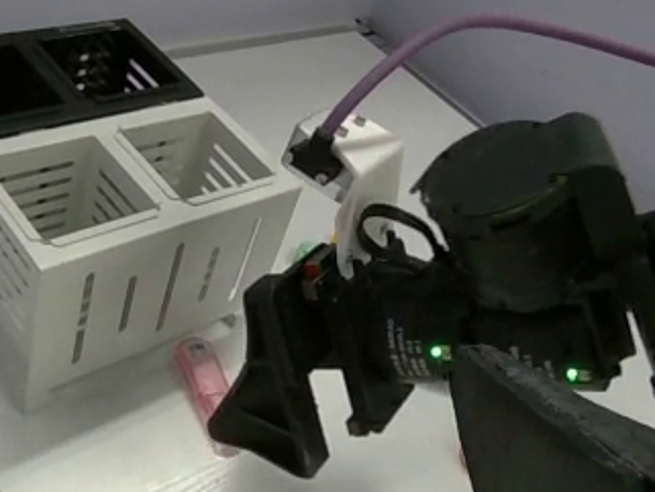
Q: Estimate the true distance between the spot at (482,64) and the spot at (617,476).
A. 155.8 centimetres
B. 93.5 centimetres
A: B
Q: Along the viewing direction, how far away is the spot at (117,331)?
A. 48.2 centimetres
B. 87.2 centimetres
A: A
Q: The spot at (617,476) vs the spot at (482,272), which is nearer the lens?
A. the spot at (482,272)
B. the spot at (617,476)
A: B
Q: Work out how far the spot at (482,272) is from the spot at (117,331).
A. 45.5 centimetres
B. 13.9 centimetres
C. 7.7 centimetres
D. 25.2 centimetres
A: D
